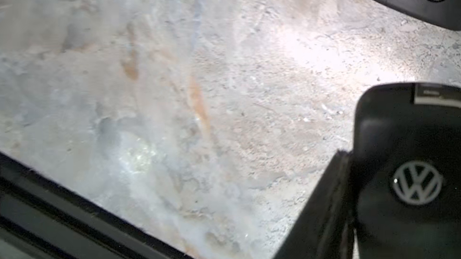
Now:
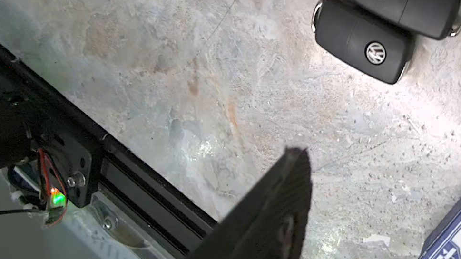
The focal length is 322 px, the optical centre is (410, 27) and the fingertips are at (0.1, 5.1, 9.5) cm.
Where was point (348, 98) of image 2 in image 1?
[380, 60]
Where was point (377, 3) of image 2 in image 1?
out of view
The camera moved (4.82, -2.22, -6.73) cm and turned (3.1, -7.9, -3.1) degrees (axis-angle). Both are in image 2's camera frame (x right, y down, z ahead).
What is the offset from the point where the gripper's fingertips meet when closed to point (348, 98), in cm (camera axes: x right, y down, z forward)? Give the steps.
In image 1: (380, 60)
Lens distortion: small
With the camera's turn undone = (380, 60) rotated by (-3.1, 7.9, 3.1) degrees = (422, 77)
Disparity in x = 422 - 348 = 74 px
Pixels from centre = 422 - 410 = 12 px
Depth = (focal length · move right - pixels from centre · move ahead) / disparity = (322 · 4.82 - 12 · (-6.73)) / 74 = (1552.04 - (-80.76)) / 74 = 1632.8 / 74 = 22.1 cm
Right of the camera ≈ -4.3 cm
Down from the camera ≈ 4.5 cm
From the fingertips = (right, down, depth) - fingertips = (-4.3, 4.5, 22.1) - (0.1, 5.1, 9.5) = (-4.4, -0.6, 12.6) cm
Is that point where the fingertips would close? no
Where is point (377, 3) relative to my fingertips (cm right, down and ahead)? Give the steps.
In image 1: out of view, so can't triangulate
Depth ≈ 19.0 cm
Right of the camera = (x - centre x) · depth / focal length = (377 - 410) · 19.0 / 322 = -1.9 cm
Down from the camera = (y - centre y) · depth / focal length = (3 - 27) · 19.0 / 322 = -1.4 cm
From the fingertips = (right, down, depth) - fingertips = (-1.9, -1.4, 19.0) - (0.1, 5.1, 9.5) = (-2.0, -6.5, 9.5) cm
Is that point where the fingertips would close? no
